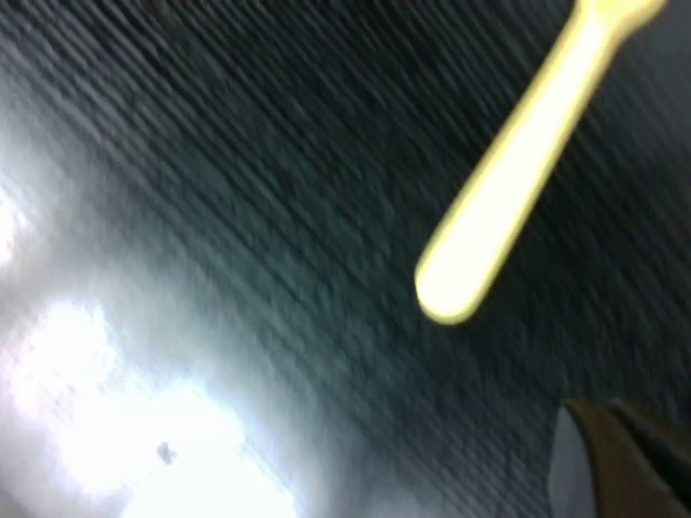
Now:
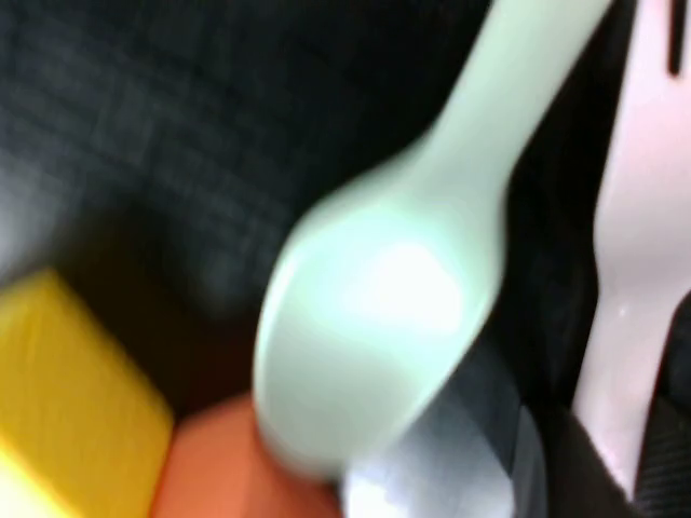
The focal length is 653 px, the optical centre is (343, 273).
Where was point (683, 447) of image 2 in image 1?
on the gripper
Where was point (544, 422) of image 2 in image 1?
on the gripper
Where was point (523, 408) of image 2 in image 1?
on the gripper
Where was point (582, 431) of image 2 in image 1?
on the gripper
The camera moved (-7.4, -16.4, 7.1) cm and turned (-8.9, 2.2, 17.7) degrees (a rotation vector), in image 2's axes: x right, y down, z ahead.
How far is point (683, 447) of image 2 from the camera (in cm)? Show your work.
Same point in image 1: it moves with the camera, so can't triangulate
Estimated depth ≈ 10.3 cm
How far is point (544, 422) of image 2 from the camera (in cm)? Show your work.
Same point in image 1: it moves with the camera, so can't triangulate
Estimated depth ≈ 10.4 cm
